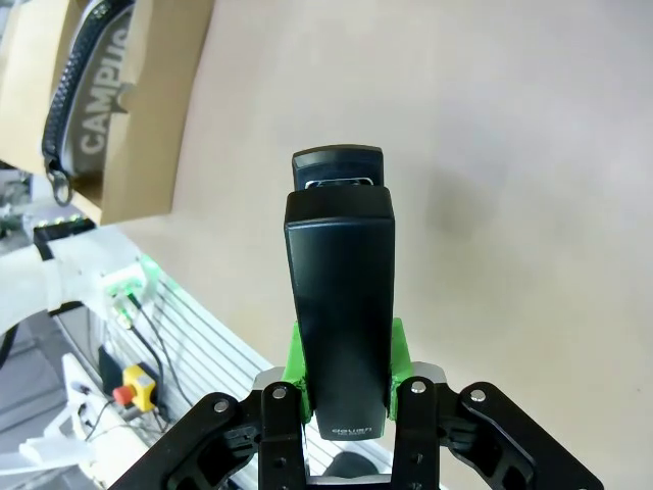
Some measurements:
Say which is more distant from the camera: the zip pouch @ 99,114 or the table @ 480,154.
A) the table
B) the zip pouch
B

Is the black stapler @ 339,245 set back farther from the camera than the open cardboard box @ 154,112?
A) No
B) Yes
A

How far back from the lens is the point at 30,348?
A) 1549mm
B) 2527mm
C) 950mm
B

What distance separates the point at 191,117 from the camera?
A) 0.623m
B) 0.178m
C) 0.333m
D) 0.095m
C

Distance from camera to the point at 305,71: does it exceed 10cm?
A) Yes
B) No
A

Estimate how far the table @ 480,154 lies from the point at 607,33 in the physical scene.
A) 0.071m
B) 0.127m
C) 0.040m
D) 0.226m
B

